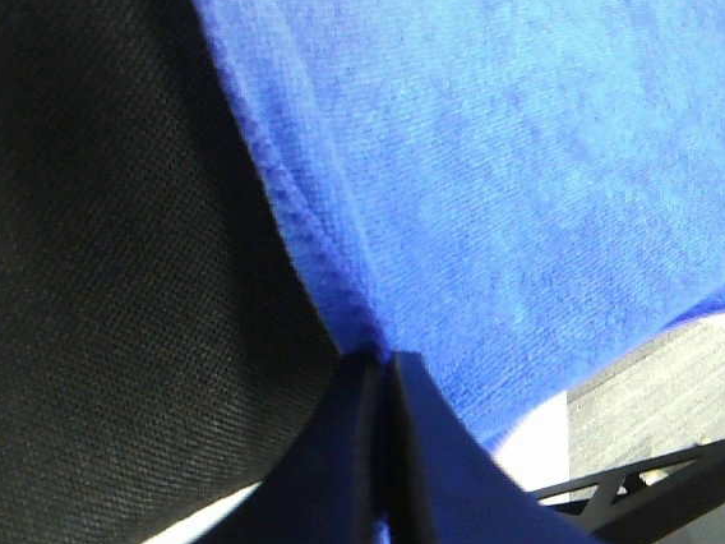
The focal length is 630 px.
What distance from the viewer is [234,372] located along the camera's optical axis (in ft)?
0.593

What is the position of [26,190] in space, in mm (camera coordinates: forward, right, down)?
(142, -74, -18)

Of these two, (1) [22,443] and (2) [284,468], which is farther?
(1) [22,443]

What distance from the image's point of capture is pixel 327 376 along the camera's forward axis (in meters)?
0.199

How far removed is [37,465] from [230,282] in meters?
0.062

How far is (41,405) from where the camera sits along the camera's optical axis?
0.153 metres

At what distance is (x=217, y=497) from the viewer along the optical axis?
0.186 metres

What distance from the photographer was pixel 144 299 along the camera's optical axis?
0.162 meters

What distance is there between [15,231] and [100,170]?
22 mm

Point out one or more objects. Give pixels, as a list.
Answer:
- blue cloth (546, 147)

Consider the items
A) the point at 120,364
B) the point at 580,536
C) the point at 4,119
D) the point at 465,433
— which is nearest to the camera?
the point at 580,536

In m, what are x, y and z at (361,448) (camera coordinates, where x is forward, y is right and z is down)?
(0.086, 0.000, 0.023)

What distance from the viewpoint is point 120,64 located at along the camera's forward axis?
5.80 inches

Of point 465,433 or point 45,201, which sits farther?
point 45,201

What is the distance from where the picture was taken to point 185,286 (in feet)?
0.552

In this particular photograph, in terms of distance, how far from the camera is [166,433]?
0.566 feet
